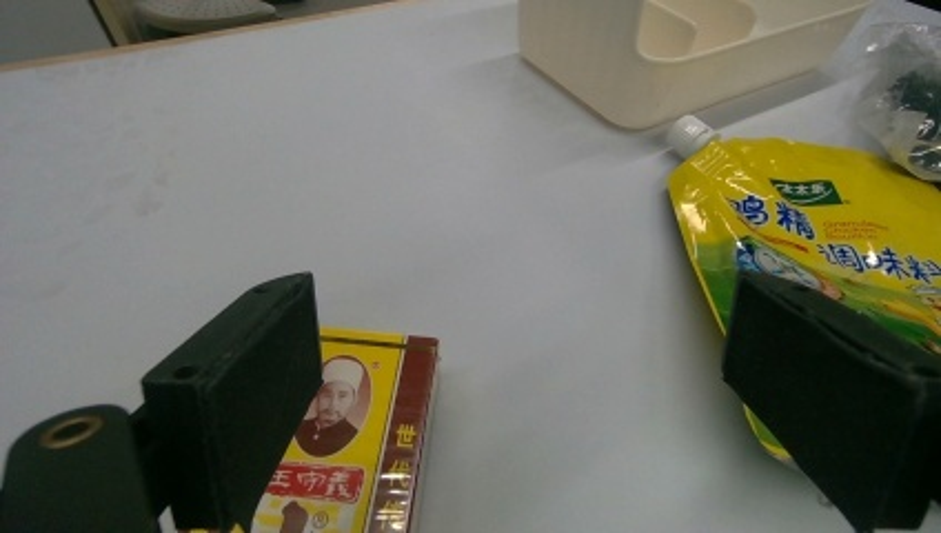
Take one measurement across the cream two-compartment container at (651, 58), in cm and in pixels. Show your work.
True size: about 20.8 cm
Edges: (531, 64), (820, 64)
Size in pixels = 820 - 531 = 289 px
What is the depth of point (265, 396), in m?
0.07
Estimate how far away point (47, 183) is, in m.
0.24
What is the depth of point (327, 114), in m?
0.30
